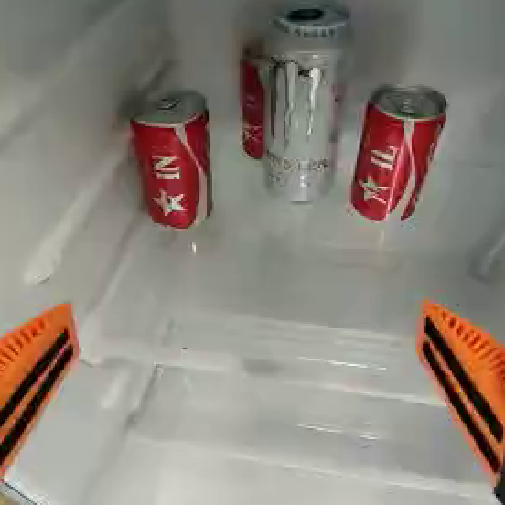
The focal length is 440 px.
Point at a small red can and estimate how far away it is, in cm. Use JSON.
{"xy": [251, 55], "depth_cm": 37.5}
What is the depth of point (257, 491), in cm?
56.6
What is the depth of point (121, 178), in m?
0.335
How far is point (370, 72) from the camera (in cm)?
40.3
